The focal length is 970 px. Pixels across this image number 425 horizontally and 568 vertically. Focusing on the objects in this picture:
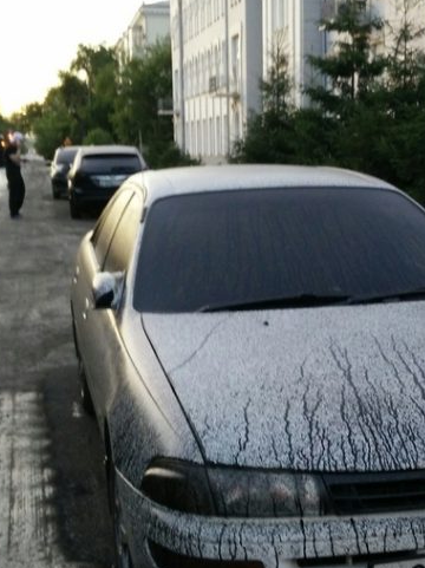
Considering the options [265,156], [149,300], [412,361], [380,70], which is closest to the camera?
[412,361]

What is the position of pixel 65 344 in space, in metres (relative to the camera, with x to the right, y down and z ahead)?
(-1.26, 0.52, 8.51)

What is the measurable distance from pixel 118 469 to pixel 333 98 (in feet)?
58.4

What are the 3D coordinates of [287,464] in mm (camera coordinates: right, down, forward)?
(218, 526, 2791)

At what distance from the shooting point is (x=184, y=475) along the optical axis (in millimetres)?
2891

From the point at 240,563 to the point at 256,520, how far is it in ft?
0.44

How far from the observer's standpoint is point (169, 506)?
9.59ft

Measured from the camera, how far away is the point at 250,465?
9.25 feet

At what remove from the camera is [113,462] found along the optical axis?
3.52 meters

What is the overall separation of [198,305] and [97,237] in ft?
7.44

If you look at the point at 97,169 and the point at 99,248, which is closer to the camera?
the point at 99,248

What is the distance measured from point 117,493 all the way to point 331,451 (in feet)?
3.26

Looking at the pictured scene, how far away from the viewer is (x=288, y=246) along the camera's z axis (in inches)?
172

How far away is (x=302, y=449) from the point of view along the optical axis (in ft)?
9.24

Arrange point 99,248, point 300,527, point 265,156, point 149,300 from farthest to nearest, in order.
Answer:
point 265,156
point 99,248
point 149,300
point 300,527

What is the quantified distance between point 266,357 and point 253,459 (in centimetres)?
65

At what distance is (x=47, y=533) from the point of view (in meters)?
4.38

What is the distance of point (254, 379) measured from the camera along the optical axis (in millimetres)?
3226

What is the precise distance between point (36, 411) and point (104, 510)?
6.30 ft

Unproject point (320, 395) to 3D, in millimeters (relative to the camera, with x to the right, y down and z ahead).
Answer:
(348, 358, 3090)

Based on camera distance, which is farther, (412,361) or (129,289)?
(129,289)

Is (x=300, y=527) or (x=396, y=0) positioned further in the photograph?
(x=396, y=0)

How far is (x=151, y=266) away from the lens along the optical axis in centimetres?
431
